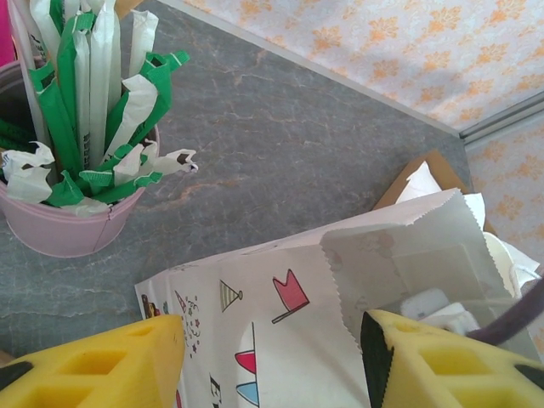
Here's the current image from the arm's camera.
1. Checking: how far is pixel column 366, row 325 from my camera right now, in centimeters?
Looks like 8.8 centimeters.
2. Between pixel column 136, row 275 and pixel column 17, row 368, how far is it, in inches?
Roughly 11.6 inches.
